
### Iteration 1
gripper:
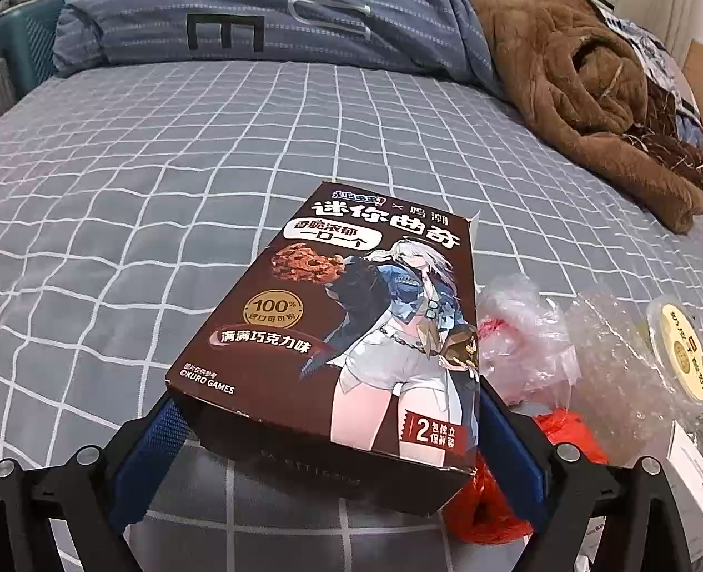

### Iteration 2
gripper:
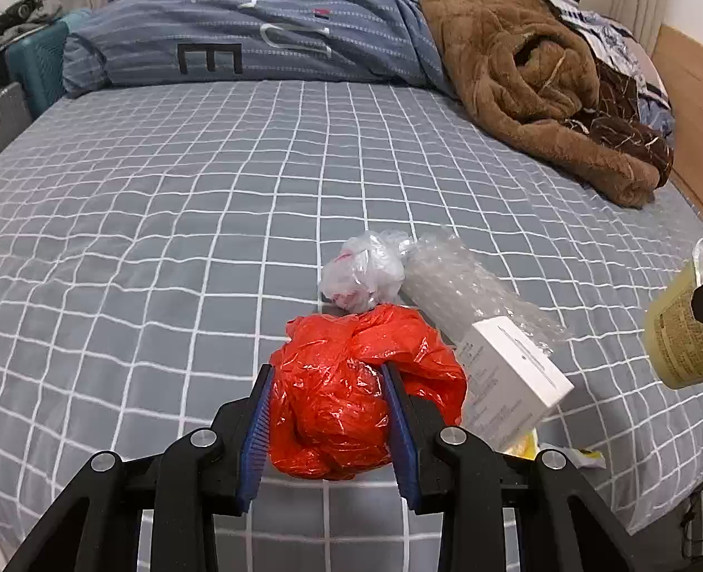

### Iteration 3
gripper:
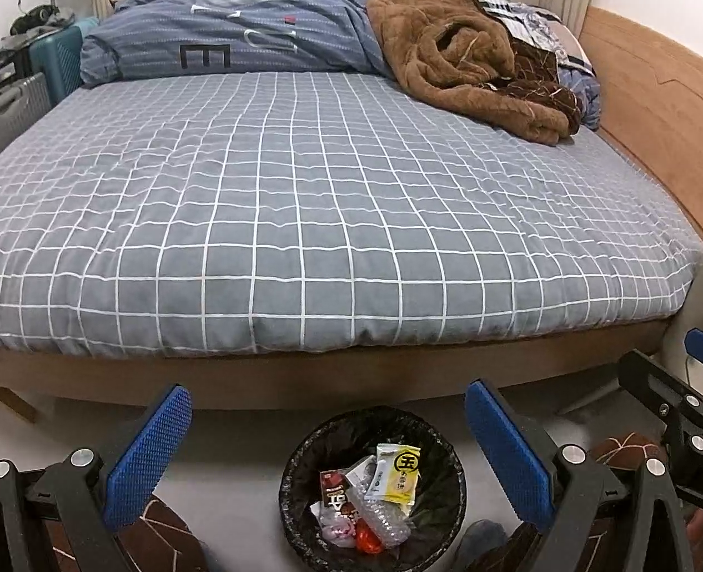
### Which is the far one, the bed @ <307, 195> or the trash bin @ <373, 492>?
The trash bin

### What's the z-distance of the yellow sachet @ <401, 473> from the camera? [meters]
0.518 m

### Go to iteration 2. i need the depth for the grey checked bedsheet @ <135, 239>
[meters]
0.301 m

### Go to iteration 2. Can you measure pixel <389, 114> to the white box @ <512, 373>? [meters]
0.567 m

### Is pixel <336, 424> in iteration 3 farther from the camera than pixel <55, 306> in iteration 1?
Yes

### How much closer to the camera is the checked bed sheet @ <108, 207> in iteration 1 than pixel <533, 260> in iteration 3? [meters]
0.186 m

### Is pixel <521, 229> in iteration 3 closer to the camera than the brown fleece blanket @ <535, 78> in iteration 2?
Yes

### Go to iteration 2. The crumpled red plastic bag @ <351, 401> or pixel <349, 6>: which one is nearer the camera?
The crumpled red plastic bag @ <351, 401>

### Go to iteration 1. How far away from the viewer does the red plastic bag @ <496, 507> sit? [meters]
0.103 m

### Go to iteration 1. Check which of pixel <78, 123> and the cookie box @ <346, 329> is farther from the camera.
Pixel <78, 123>

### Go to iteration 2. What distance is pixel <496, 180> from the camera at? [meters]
0.478 m

